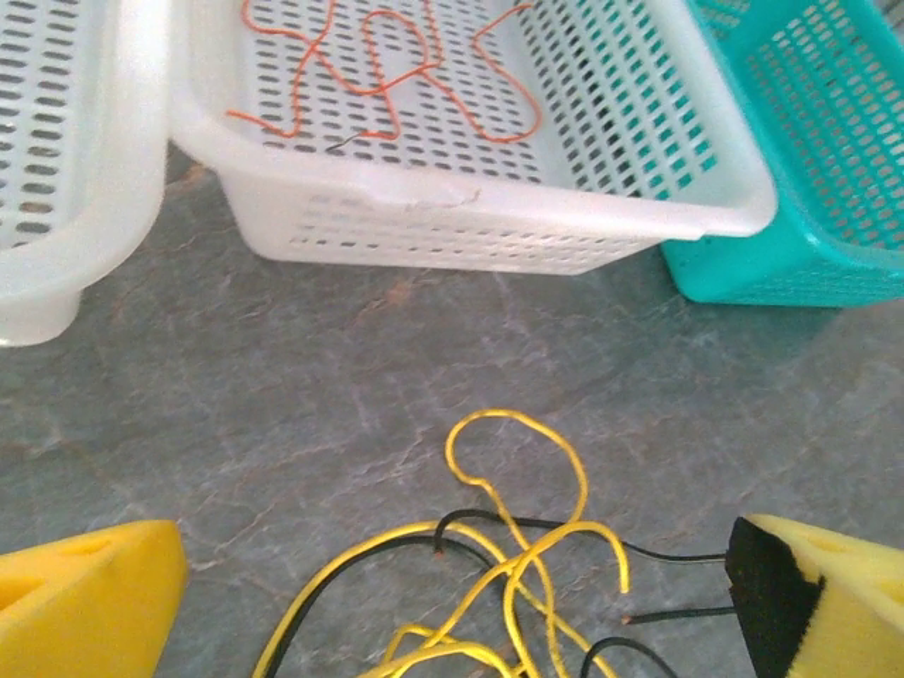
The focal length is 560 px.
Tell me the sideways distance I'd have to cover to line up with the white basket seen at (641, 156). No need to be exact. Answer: Something like 0.11 meters right.
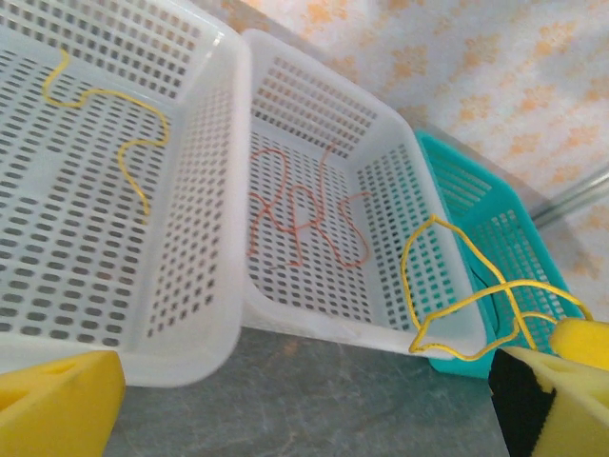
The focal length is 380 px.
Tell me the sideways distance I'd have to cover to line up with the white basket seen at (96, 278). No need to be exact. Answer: Something like 0.15 meters left.
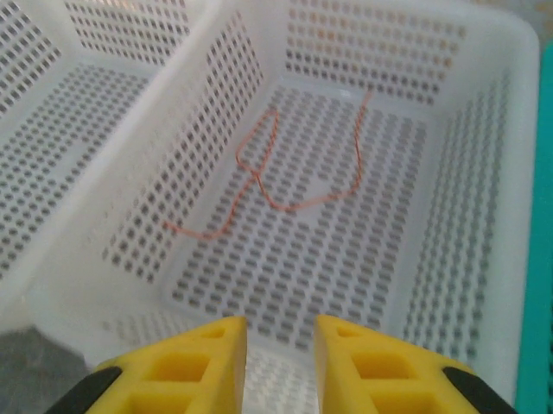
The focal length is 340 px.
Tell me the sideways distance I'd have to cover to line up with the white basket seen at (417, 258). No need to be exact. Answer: Something like 0.11 meters right.
